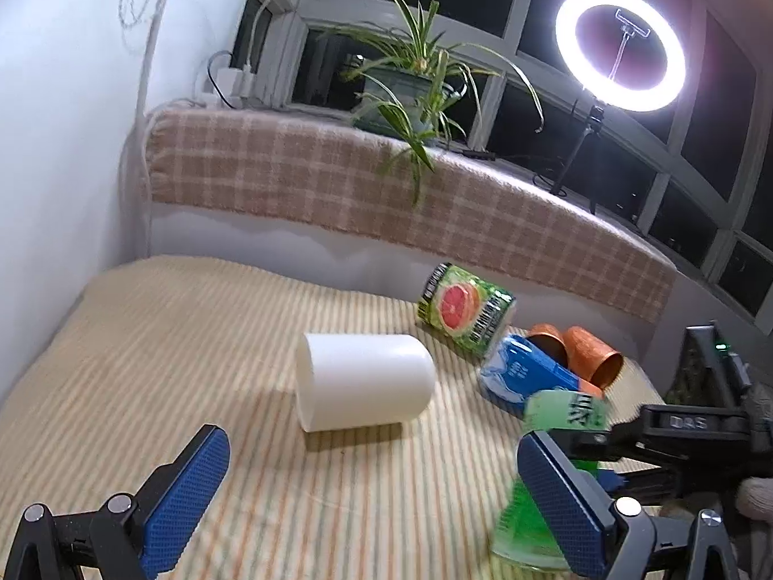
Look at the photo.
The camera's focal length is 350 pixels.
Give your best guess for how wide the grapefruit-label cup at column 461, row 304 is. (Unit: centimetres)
About 9.9 centimetres.

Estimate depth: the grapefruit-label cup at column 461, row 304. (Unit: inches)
About 14.6 inches.

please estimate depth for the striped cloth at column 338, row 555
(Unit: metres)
About 0.187 metres.

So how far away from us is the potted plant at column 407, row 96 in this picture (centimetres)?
About 44.6 centimetres.

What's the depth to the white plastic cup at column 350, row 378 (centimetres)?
About 23.3 centimetres.

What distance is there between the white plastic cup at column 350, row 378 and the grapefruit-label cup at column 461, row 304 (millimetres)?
About 188 millimetres.

